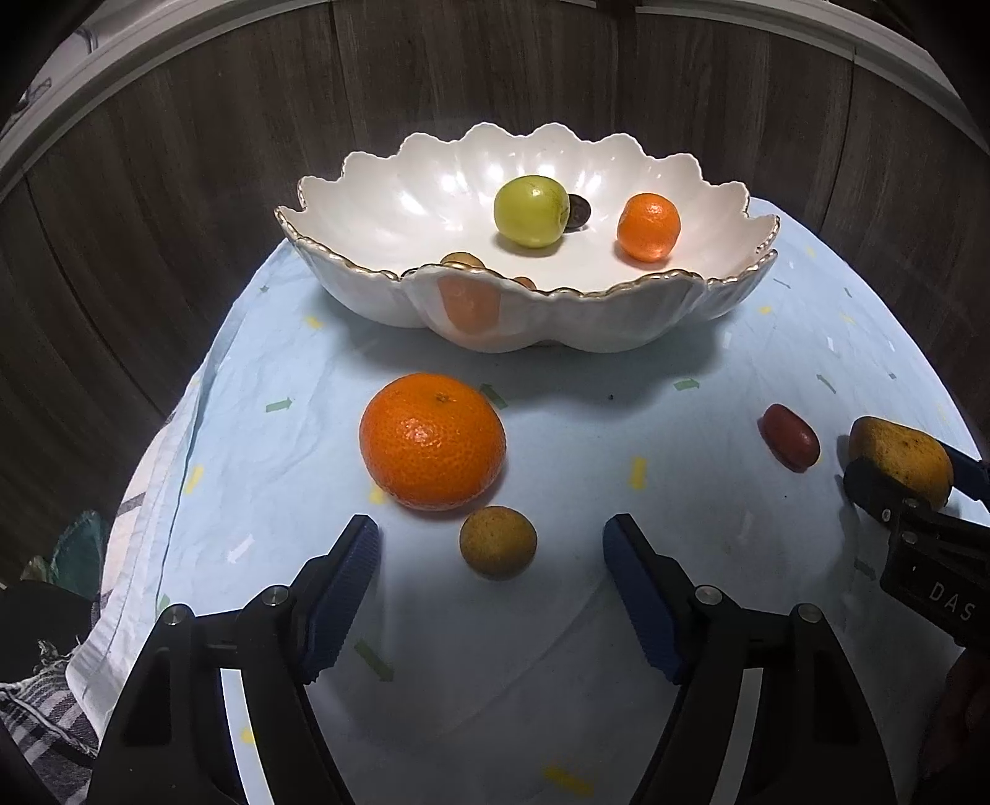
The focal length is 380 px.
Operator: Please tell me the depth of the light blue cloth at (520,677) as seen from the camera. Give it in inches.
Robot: roughly 3.7 inches
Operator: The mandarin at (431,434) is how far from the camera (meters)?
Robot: roughly 0.106 meters
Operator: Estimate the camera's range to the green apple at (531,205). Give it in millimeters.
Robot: roughly 194 millimeters
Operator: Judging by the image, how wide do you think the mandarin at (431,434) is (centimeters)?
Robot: roughly 4.3 centimeters
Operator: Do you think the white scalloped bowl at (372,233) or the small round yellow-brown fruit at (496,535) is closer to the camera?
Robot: the small round yellow-brown fruit
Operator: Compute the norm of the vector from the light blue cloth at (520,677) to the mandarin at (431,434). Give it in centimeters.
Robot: roughly 7.7 centimeters
